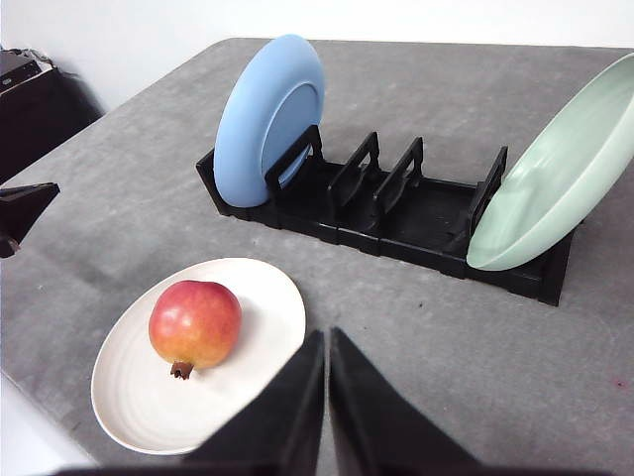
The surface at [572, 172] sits 39cm from the camera.
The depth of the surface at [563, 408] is 32cm.
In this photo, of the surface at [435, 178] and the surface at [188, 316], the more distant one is the surface at [435, 178].
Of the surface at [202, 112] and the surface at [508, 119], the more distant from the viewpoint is the surface at [202, 112].
